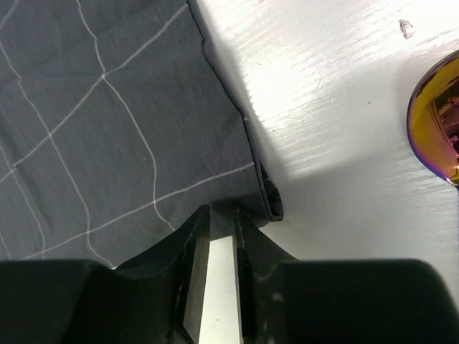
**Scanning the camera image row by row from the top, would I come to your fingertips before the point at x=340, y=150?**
No.

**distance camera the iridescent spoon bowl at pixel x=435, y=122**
About 10.0 cm.

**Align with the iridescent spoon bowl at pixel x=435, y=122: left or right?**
Right.

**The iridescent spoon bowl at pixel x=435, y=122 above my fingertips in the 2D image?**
Yes.

